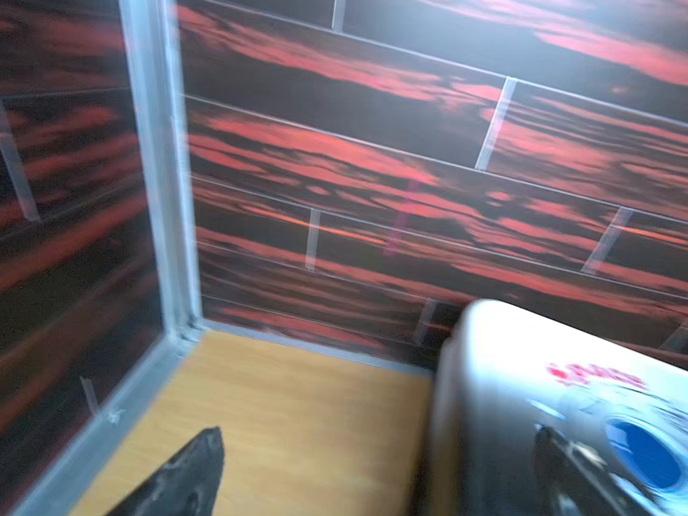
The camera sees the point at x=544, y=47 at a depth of 13.3 inches.
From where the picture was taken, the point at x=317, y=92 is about 15.4 inches away.
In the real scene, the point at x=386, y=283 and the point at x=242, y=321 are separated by 11.1 inches, point to point.
